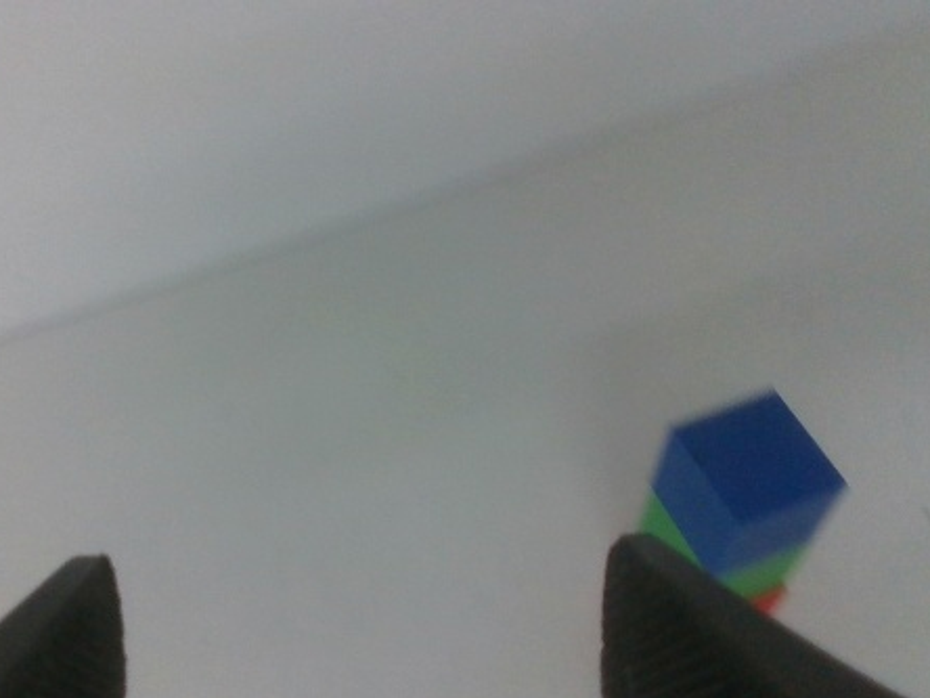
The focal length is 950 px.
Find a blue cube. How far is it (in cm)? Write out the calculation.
Pixel: (748, 483)
Edge pixels: (679, 525), (810, 439)
Span in the image = √((810 − 679)² + (525 − 439)²) = 157 px
Real span ≈ 6.5 cm
Depth = focal length × real span / span in the image = 950 × 6.5 / 157 = 39.3 cm
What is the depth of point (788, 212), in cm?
67.7
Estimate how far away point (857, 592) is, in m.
0.506
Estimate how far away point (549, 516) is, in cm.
55.6
